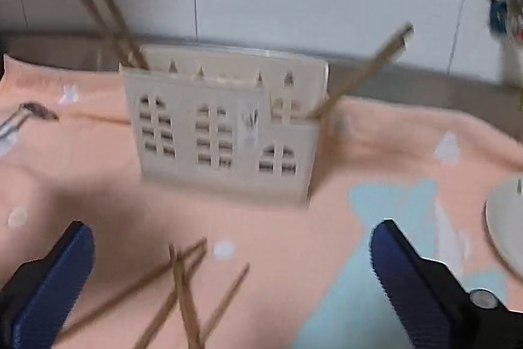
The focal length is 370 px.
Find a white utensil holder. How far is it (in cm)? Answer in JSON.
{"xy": [215, 120], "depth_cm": 33.5}
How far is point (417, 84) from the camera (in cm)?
40.0
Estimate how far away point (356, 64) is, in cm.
41.6
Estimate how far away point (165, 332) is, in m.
0.261
